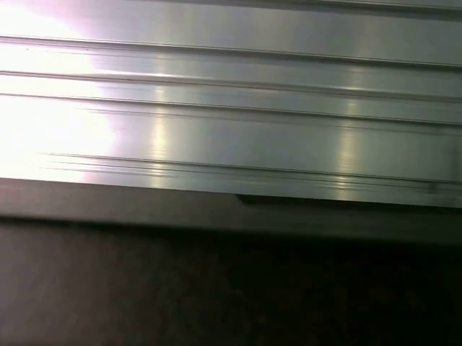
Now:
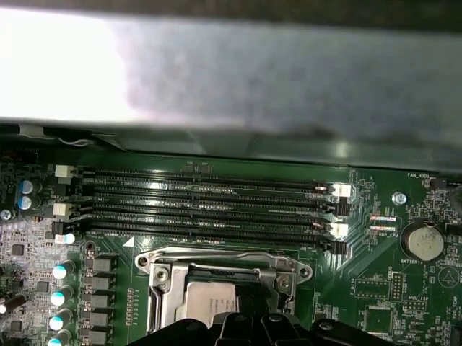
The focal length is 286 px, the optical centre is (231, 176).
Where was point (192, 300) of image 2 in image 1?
out of view
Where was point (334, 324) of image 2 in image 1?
out of view
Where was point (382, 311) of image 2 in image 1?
out of view
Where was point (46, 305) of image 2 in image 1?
out of view
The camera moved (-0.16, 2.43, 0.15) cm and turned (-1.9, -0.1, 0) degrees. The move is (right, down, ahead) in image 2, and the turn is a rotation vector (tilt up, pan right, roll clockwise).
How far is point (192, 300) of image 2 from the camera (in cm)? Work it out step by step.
In image 1: out of view, so can't triangulate
Depth ≈ 15.9 cm
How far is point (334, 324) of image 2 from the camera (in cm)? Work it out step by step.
In image 1: out of view, so can't triangulate
Depth ≈ 10.3 cm
